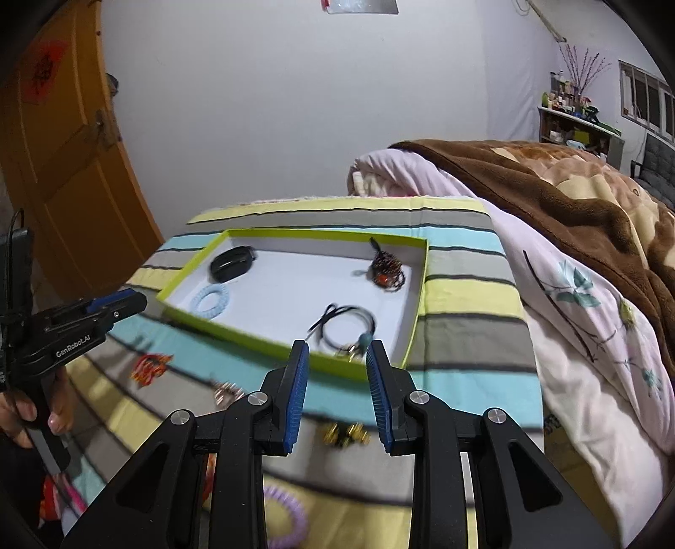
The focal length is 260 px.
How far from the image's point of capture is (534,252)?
0.309 m

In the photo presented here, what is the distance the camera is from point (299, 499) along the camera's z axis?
0.409 ft

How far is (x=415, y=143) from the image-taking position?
1.982ft

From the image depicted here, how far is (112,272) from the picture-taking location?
3.181 ft

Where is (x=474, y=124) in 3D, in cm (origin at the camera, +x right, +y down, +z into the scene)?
(91.2, -104.2, 129.0)

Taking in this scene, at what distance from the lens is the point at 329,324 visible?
234 mm

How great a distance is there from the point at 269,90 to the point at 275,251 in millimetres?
1108

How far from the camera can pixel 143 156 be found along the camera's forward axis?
960mm

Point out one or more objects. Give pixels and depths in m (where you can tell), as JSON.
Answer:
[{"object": "red knotted ornament", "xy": [150, 365], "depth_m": 0.214}, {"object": "shallow lime-green box", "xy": [270, 342], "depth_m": 0.188}, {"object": "black cord necklace", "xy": [348, 327]}, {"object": "black wristband", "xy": [232, 262], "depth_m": 0.310}, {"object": "orange door", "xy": [63, 148]}, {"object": "pale blue spiral band", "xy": [210, 300]}]

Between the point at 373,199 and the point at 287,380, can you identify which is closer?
the point at 287,380

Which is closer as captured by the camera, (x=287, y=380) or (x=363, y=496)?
(x=287, y=380)

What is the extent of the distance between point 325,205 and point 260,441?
1.313 ft

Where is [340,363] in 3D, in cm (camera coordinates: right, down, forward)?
(0.4, 5.5, 17.3)

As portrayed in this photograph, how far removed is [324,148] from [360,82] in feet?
1.394

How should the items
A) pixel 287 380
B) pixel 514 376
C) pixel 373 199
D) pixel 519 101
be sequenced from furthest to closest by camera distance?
pixel 519 101 > pixel 373 199 > pixel 514 376 > pixel 287 380

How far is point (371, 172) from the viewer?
65.7 centimetres

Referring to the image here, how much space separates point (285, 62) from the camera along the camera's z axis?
891mm

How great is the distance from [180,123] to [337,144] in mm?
835
